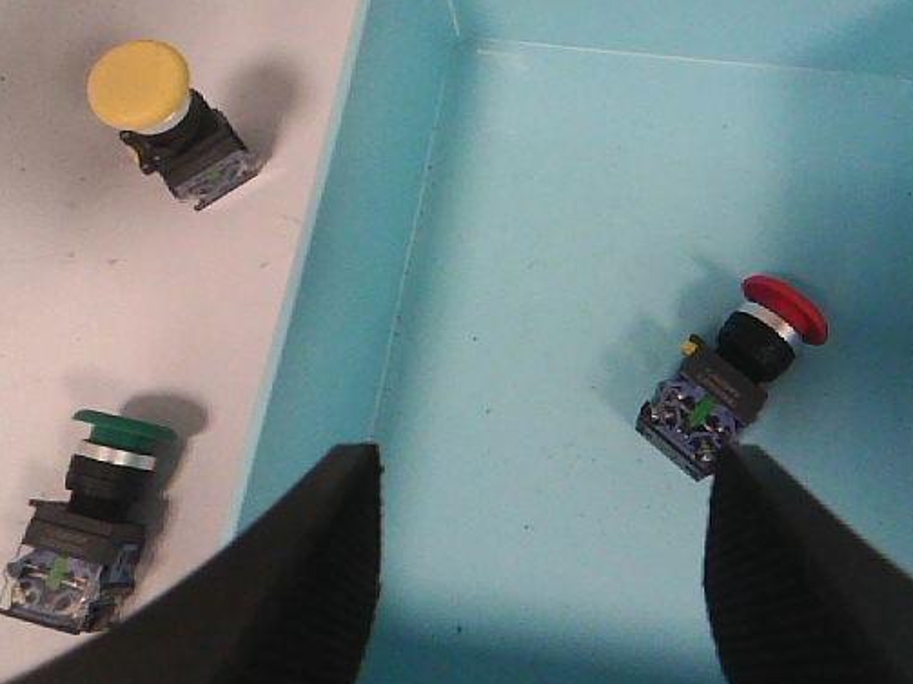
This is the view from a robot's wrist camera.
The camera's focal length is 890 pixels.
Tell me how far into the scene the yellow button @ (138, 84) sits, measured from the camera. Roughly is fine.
34 cm

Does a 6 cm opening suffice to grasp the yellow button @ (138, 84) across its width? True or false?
true

